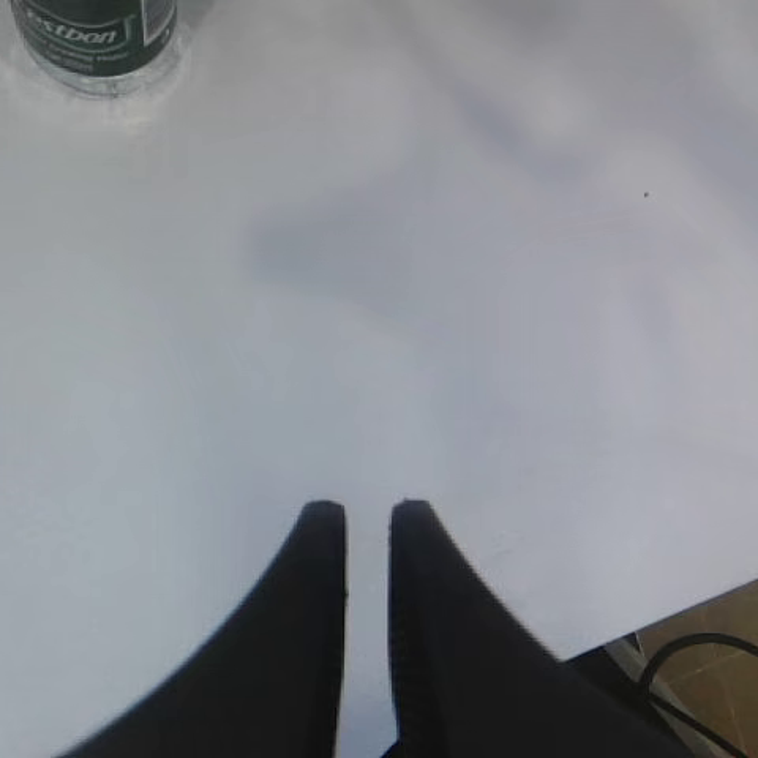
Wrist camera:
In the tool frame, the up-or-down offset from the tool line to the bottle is 74 mm up.
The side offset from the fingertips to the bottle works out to 89 mm to the left.
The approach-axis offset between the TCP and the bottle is 189 mm.
